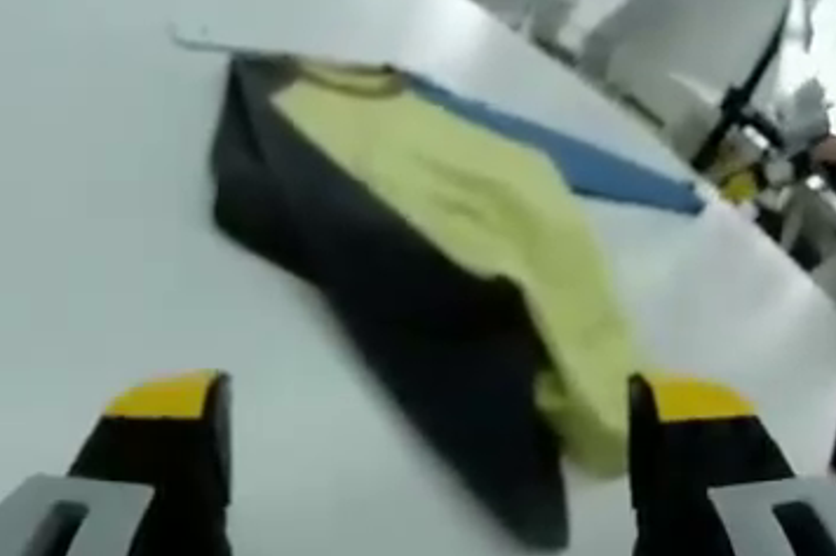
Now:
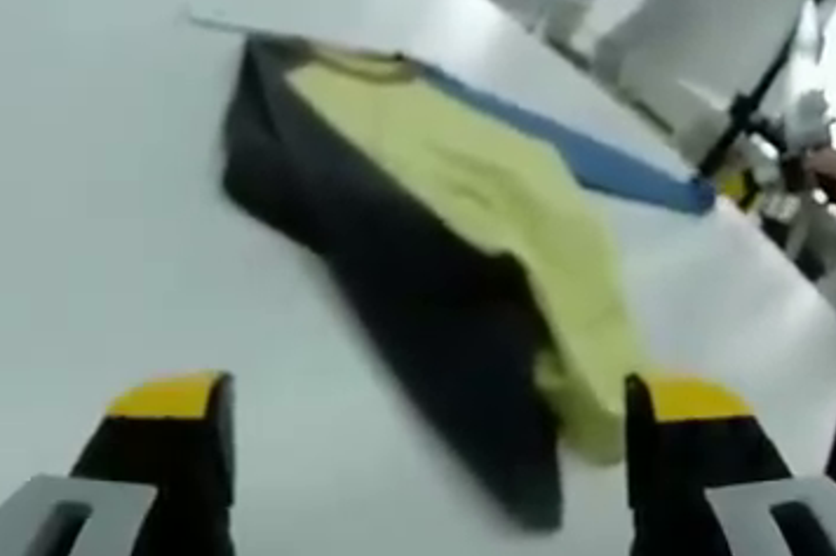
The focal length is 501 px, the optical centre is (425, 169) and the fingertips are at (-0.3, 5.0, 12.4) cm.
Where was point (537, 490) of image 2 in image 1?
[541, 511]
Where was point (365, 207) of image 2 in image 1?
[356, 232]
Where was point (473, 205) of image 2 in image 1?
[465, 222]
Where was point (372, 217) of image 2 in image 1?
[363, 240]
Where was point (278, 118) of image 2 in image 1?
[264, 142]
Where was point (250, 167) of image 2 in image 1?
[238, 194]
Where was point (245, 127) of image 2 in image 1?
[232, 153]
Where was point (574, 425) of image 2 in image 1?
[576, 444]
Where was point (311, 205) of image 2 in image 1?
[301, 231]
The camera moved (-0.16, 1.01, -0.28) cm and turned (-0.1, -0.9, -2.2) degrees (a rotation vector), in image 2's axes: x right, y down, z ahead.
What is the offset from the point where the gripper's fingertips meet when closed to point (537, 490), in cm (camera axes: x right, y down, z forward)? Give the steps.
Match in image 1: (541, 511)
Lens distortion: too large to triangulate
Estimated depth ≈ 18.0 cm
Right of the camera ≈ 4.8 cm
Down from the camera ≈ 13.9 cm
From the fingertips = (right, down, depth) - fingertips = (4.8, 13.9, 18.0) - (-0.3, 5.0, 12.4) = (5.1, 8.9, 5.6) cm
Between the fingers? no
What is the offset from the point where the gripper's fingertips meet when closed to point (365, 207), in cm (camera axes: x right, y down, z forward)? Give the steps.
Match in image 1: (356, 232)
Lens distortion: small
Without the rotation = (356, 232) rotated by (0.1, 0.9, 2.2) degrees = (362, 228)
Shift in y = 228 - 207 = 21 px
Pixels from centre = 228 - 169 = 59 px
Depth = (focal length * move down - pixels from centre * move ahead) / shift = (501 * 1.01 - 59 * (-0.28)) / 21 = (506.01 - (-16.52)) / 21 = 522.53 / 21 = 24.9 cm
Right of the camera = (x - centre x) * depth / focal length = (365 - 425) * 24.9 / 501 = -3.0 cm
Down from the camera = (y - centre y) * depth / focal length = (207 - 169) * 24.9 / 501 = 1.9 cm
From the fingertips = (right, down, depth) - fingertips = (-3.0, 1.9, 24.9) - (-0.3, 5.0, 12.4) = (-2.7, -3.1, 12.5) cm
Between the fingers? no
